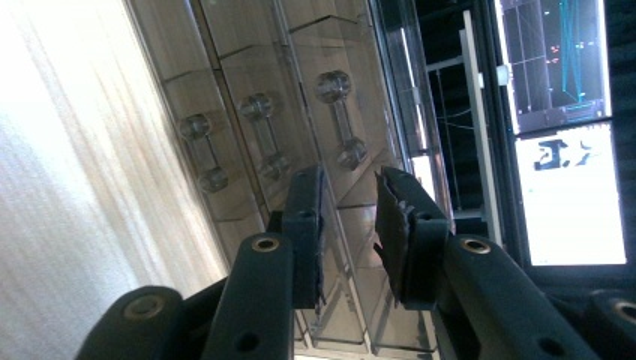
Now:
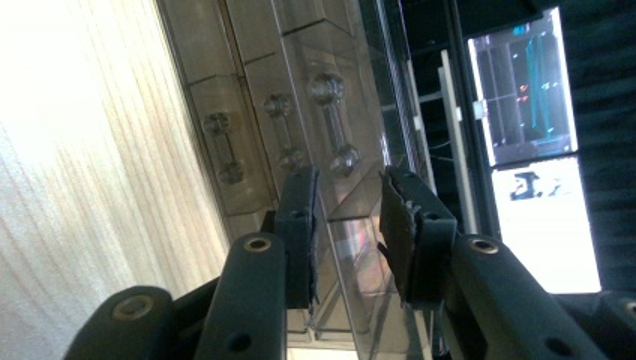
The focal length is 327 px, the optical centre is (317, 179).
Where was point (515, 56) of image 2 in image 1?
[546, 13]
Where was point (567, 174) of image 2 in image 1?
[598, 142]
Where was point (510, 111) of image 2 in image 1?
[538, 75]
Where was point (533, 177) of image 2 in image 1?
[560, 146]
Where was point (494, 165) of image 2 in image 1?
[518, 134]
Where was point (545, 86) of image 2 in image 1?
[579, 45]
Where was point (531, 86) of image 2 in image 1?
[563, 46]
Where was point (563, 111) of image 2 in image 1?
[597, 73]
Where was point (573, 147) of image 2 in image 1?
[607, 113]
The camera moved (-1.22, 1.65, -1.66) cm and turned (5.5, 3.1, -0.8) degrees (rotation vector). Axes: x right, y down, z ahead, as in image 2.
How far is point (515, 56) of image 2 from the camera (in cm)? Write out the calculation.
Match in image 1: (546, 13)
Lens distortion: small
With the camera's turn undone = (546, 13) rotated by (-5.5, -3.1, 0.8) degrees = (514, 58)
Parallax in y = 58 - 56 = 2 px, too small to triangulate
Depth by eye ≈ 171.9 cm
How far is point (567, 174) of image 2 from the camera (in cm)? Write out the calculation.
Match in image 1: (598, 142)
Lens distortion: small
With the camera's turn undone = (598, 142) rotated by (-5.5, -3.1, 0.8) degrees = (567, 178)
Parallax in y = 178 - 174 = 4 px, too small to triangulate
Depth by eye ≈ 175.6 cm
